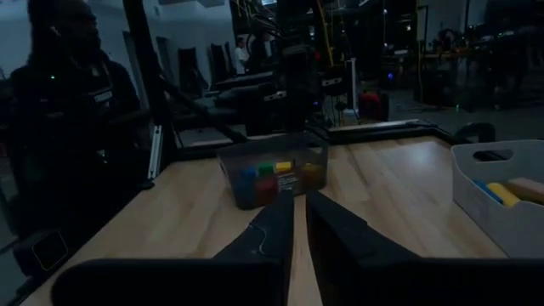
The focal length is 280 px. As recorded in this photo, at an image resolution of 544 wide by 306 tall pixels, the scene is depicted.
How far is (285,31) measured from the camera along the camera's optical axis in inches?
23.70

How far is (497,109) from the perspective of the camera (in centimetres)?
381.9

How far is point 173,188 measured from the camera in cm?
60.2

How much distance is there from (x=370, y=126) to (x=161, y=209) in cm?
62.3

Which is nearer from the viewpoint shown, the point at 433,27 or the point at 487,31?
the point at 487,31

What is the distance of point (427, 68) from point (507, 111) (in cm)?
128.6

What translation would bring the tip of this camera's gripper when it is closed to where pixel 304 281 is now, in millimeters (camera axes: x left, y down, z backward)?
(-24, 126, -202)

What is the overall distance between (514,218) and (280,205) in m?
0.320

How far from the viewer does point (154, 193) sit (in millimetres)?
590

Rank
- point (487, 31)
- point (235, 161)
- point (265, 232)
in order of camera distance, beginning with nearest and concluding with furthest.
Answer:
point (265, 232)
point (235, 161)
point (487, 31)

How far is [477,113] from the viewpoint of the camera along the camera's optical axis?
12.234 feet

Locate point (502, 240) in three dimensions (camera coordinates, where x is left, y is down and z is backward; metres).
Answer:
(-0.256, 0.098, -0.306)

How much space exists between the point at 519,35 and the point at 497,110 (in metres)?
0.991

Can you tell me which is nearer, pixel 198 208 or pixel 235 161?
pixel 198 208

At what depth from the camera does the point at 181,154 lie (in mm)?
781

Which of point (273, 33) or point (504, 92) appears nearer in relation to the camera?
point (273, 33)

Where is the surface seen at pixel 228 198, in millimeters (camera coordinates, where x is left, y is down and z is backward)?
(88, 85, -527)

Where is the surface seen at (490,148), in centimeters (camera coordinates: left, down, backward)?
(-33.1, -0.8, -41.9)

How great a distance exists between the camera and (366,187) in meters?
0.502

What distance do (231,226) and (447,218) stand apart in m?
0.317

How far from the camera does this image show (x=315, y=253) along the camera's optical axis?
0.311 feet

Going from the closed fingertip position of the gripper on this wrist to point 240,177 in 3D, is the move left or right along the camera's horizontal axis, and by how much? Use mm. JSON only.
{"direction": "left", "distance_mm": 69}

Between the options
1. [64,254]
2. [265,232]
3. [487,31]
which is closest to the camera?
[265,232]

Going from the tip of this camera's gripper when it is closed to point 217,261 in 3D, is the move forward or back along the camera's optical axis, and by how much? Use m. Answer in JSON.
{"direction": "back", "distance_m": 0.073}

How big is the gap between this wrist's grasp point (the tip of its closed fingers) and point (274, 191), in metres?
0.377

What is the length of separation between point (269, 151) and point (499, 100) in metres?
4.644

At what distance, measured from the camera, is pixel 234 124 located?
3.673 ft
